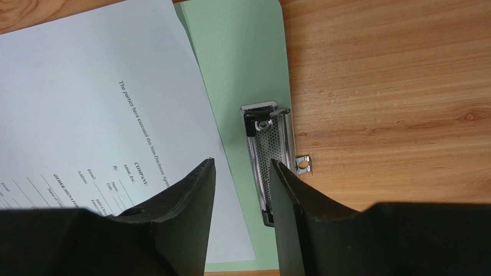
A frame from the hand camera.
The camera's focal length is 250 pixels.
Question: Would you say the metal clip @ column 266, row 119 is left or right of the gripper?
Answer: Right.

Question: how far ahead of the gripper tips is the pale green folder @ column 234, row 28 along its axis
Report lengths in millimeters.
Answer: ~45 mm.

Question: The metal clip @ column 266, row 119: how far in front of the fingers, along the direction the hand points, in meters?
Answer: ~0.018 m.

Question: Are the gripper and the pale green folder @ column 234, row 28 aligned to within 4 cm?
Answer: Nope.

